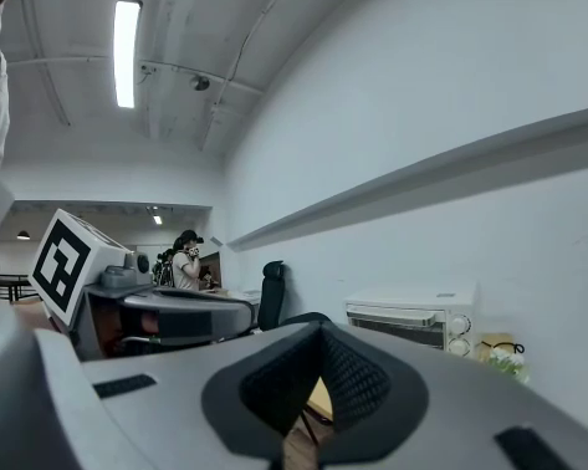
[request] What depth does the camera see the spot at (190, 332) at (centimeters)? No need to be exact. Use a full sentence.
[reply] In camera coordinates, the spot at (190, 332) has a depth of 13 cm.
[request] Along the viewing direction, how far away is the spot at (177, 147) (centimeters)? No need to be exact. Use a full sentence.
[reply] The estimated depth of the spot at (177, 147) from the camera is 295 cm.
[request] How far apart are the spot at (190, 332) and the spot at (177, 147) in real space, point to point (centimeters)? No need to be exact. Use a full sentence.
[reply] The distance from the spot at (190, 332) to the spot at (177, 147) is 383 cm.
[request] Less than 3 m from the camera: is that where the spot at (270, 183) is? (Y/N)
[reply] Y
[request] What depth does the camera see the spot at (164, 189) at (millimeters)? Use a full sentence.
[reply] The camera sees the spot at (164, 189) at a depth of 2807 mm.
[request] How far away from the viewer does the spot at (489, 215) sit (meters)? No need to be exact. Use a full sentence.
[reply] The spot at (489, 215) appears at a camera distance of 0.51 m.
